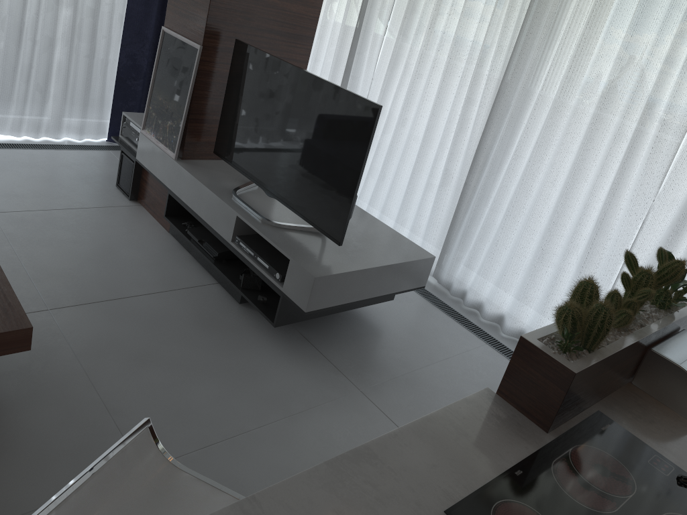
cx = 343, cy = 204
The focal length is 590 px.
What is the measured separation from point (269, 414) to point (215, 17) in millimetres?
2178

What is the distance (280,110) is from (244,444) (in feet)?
5.40

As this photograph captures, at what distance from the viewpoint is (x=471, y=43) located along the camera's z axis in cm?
382

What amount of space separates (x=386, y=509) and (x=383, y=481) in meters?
0.07

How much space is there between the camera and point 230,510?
3.73 feet

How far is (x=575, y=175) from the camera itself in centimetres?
331

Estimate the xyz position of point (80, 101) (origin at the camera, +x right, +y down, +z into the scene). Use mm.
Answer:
(-2113, -827, 4756)

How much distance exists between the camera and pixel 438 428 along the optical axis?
1.52 m

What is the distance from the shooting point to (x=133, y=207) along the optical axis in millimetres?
4007

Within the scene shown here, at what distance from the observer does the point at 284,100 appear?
3100 mm

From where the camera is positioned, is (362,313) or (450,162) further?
(450,162)

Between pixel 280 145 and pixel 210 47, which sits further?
pixel 210 47

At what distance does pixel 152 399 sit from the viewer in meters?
2.41

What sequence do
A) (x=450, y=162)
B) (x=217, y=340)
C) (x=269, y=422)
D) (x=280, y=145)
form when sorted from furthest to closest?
(x=450, y=162), (x=280, y=145), (x=217, y=340), (x=269, y=422)

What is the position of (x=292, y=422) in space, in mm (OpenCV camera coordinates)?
(-217, 919, 2504)

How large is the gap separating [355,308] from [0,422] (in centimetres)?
176

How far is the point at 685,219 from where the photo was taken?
290 cm

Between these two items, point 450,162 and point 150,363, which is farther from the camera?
point 450,162

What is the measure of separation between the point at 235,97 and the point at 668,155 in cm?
234

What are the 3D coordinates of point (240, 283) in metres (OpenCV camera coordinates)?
(-0.55, 0.43, 3.19)

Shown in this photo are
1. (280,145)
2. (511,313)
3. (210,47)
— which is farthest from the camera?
(511,313)

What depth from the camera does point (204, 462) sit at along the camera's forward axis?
219cm

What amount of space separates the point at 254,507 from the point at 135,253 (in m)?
2.54
